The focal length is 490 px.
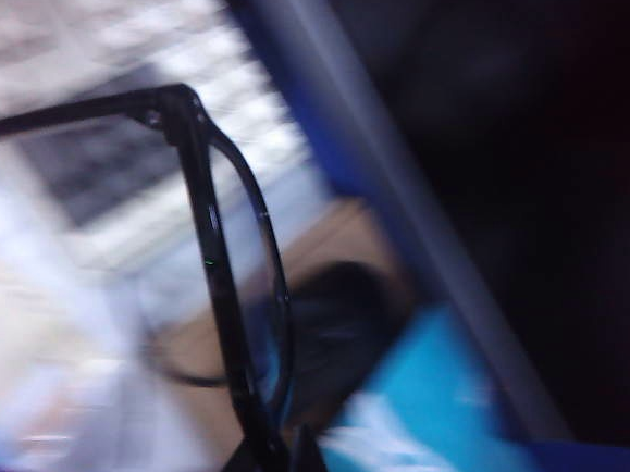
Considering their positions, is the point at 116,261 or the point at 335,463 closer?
the point at 116,261

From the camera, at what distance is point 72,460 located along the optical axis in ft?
0.752

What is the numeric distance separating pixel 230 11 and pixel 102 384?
205 mm

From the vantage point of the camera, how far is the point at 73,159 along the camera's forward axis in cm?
22.3

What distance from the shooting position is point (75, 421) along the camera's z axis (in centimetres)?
23.3

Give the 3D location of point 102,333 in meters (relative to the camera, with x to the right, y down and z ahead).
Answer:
(-0.105, 0.048, 0.248)

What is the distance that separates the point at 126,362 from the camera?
25.4 cm

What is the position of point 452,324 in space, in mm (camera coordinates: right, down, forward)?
(90, 58, 322)

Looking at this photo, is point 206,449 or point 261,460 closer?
point 261,460

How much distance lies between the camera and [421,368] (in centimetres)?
29.5

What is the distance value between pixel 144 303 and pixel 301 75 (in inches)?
6.44

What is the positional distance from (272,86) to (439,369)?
0.195 metres

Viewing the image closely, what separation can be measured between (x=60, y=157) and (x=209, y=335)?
111 millimetres

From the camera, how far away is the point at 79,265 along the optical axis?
8.87 inches

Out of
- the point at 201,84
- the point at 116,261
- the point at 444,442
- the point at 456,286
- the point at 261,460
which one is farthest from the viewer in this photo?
the point at 456,286

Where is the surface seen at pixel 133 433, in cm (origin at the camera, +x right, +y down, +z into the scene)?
(-9.1, 9.9, 25.0)

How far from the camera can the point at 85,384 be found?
0.238 m

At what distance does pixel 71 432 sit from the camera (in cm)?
23.1

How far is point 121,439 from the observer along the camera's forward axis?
0.246 m

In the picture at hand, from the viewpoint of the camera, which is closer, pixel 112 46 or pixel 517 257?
pixel 112 46

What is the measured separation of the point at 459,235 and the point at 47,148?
0.866 ft

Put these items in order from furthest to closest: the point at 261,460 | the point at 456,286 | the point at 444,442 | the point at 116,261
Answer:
the point at 456,286 > the point at 444,442 > the point at 116,261 > the point at 261,460

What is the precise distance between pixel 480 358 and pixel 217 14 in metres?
0.264
